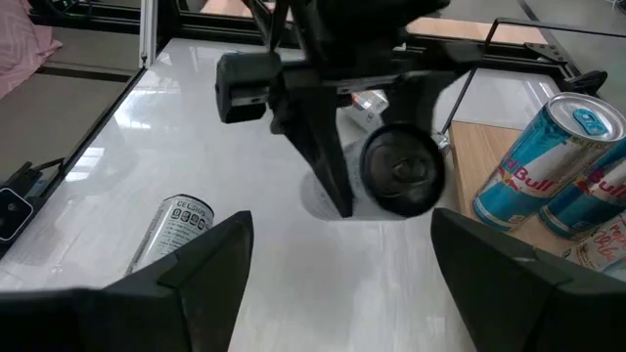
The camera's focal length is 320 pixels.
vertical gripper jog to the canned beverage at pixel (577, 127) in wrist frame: Up 8mm
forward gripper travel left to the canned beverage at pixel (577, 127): 124mm
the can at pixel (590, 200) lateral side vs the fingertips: Right
